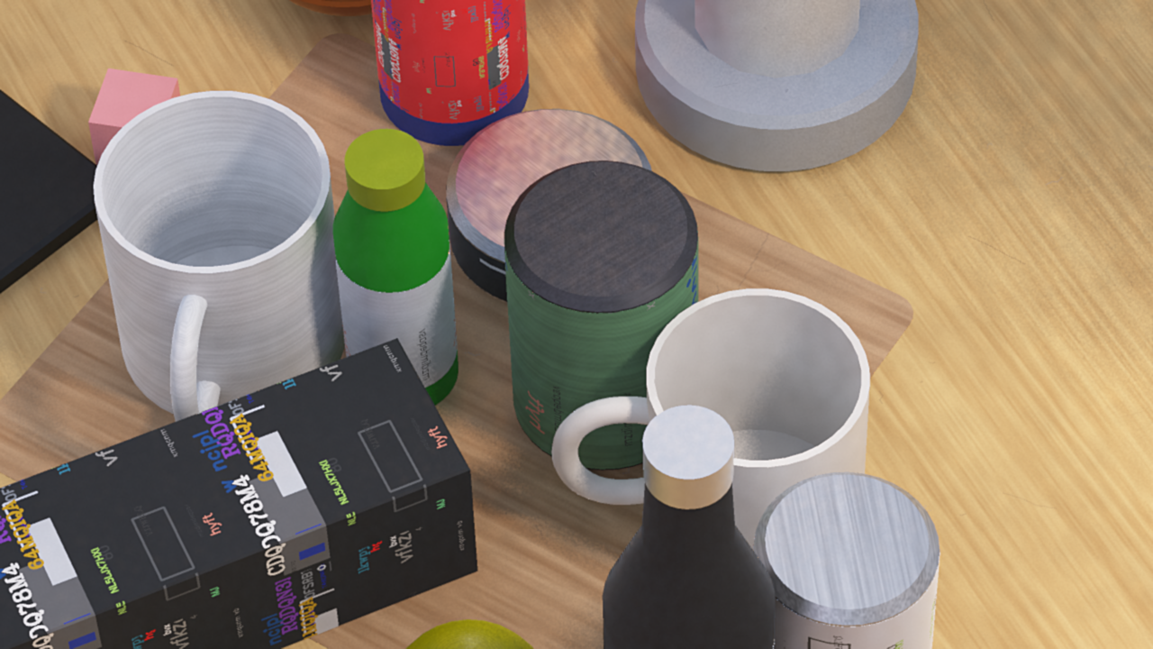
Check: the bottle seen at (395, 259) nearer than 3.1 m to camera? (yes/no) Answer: Yes
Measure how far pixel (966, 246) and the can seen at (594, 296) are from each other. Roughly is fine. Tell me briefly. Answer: The segment joining pixel (966, 246) and the can seen at (594, 296) has a length of 0.2 m.
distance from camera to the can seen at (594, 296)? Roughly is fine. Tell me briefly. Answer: The depth of the can seen at (594, 296) is 1.5 m.
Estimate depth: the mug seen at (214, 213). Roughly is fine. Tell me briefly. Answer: The mug seen at (214, 213) is at a depth of 1.7 m.
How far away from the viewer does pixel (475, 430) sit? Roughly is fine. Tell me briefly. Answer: Pixel (475, 430) has a depth from the camera of 1.6 m.
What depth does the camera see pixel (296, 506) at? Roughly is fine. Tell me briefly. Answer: From the lens, pixel (296, 506) is about 1.5 m away.
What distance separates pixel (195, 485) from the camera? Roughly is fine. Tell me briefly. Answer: Pixel (195, 485) lies at roughly 1.5 m from the camera.
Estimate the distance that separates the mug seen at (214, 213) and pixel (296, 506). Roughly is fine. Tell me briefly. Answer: The distance of the mug seen at (214, 213) from pixel (296, 506) is about 0.2 m.
